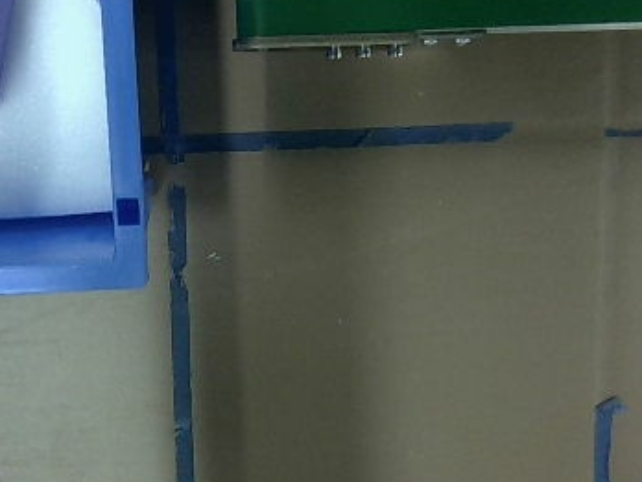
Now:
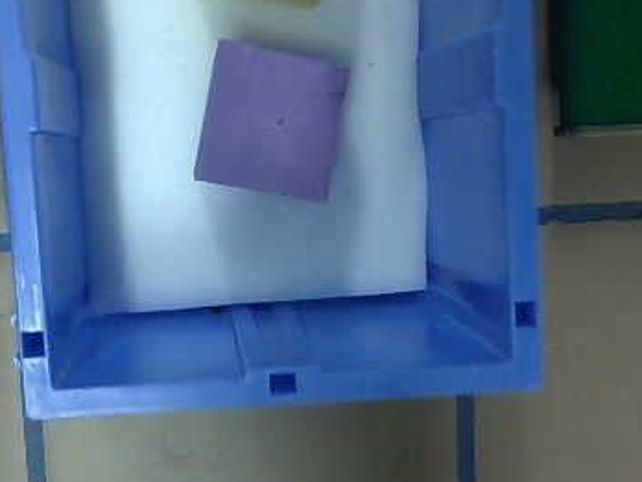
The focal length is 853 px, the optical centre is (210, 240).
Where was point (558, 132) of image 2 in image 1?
[235, 44]
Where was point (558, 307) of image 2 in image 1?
[274, 235]
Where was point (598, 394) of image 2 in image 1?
[313, 323]
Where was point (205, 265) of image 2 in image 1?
out of view
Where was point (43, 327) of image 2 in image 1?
out of view
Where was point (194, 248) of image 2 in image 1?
out of view
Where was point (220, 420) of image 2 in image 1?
out of view
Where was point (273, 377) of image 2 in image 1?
out of view
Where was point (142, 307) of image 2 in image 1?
out of view
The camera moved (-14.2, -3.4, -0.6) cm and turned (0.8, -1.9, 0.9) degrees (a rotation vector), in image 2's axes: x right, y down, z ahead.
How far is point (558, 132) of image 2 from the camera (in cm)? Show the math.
In image 1: (235, 44)
Lens distortion: small
Without the rotation = (235, 44) rotated by (-0.8, 1.9, -0.9) degrees = (260, 56)
Disparity in x = 260 − 558 = -298 px
Pixels from centre = 260 − 210 = 50 px
Depth = (focal length × move right − pixels from centre × move ahead) / disparity = (853 × (-14.2) − 50 × (-0.6)) / (-298) = (-12112.6 − (-30)) / (-298) = -12082.6 / (-298) = 40.5 cm
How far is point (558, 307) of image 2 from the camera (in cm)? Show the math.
In image 1: (274, 235)
Lens distortion: small
Without the rotation = (274, 235) rotated by (-0.8, 1.9, -0.9) degrees = (303, 246)
Disparity in x = 303 − 558 = -255 px
Pixels from centre = 303 − 210 = 93 px
Depth = (focal length × move right − pixels from centre × move ahead) / disparity = (853 × (-14.2) − 93 × (-0.6)) / (-255) = (-12112.6 − (-55.8)) / (-255) = -12056.8 / (-255) = 47.3 cm
